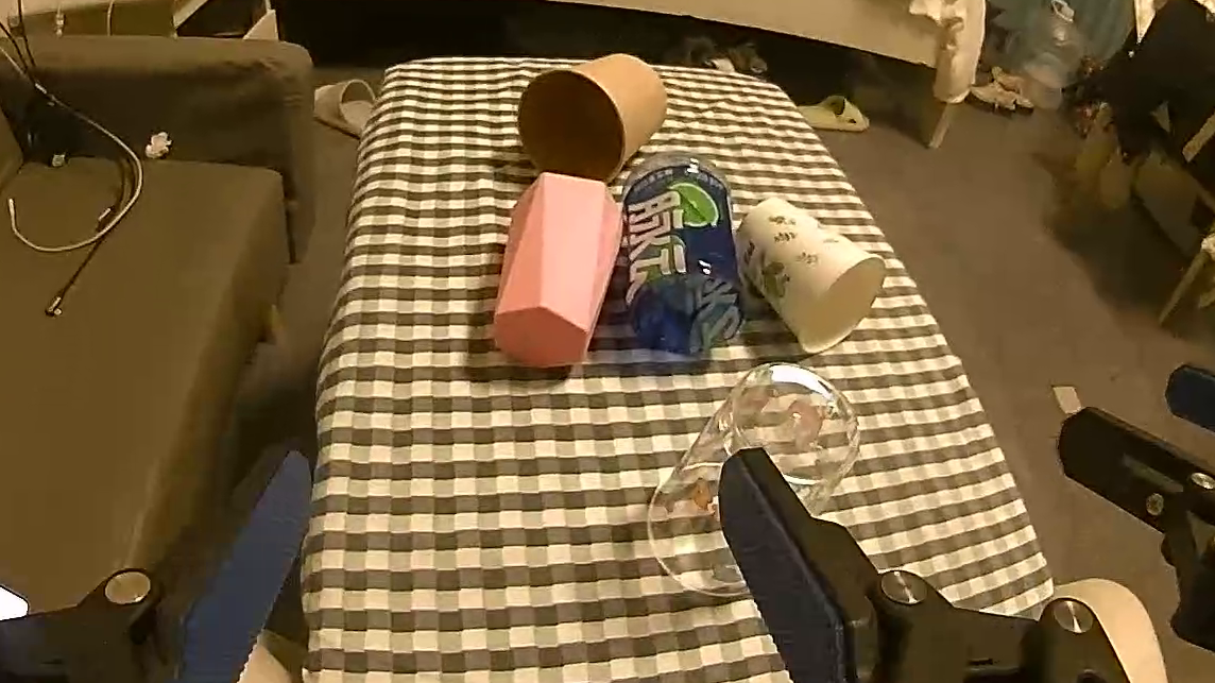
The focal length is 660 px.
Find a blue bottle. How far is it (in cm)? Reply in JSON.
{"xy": [682, 254], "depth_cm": 32.5}
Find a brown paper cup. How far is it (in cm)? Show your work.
Position in the image: (587, 120)
Endpoints: (521, 140), (666, 103)
Size in the image = √((666 − 521)² + (140 − 103)²) = 150 px
Real size ≈ 11.0 cm
Distance from the camera = focal length × real size ÷ size in the image = 660 × 11.0 ÷ 150 = 48.4 cm
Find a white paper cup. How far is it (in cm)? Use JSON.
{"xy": [805, 269], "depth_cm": 34.2}
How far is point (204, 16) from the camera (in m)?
1.149
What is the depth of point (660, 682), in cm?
23.4
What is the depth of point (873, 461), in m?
0.314
